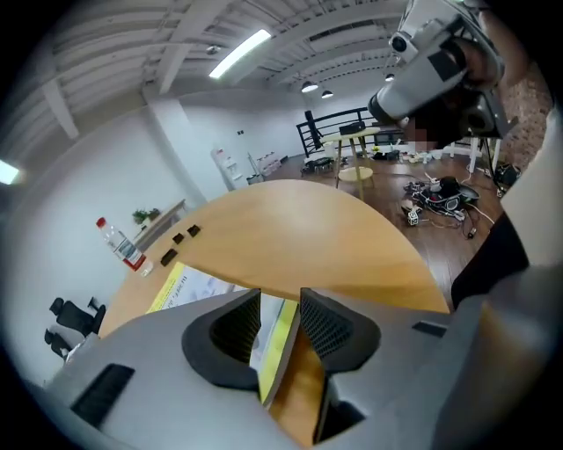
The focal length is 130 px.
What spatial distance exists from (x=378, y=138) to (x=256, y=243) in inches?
154.27

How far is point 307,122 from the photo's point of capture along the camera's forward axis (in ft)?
8.50

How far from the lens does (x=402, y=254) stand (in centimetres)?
11.2

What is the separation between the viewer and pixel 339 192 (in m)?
0.24

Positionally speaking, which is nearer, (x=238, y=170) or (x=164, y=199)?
(x=164, y=199)

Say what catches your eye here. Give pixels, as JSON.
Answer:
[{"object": "bottle", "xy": [119, 245]}]

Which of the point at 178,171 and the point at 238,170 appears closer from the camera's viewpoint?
the point at 178,171

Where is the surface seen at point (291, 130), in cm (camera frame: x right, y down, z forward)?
(38.2, -361.1, 446.3)

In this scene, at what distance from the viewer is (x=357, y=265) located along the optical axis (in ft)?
0.42

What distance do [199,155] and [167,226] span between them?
1.44 meters

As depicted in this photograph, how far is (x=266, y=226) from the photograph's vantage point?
0.819 ft

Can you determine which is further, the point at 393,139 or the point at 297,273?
the point at 393,139

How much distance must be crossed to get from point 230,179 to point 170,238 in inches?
101.26

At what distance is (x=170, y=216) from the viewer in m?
1.27

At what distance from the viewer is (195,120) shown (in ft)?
6.70

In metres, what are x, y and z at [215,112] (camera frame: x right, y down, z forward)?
(-1.517, -2.580, 2.338)

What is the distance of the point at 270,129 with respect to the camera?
3722 millimetres

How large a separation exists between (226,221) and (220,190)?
2.61 meters
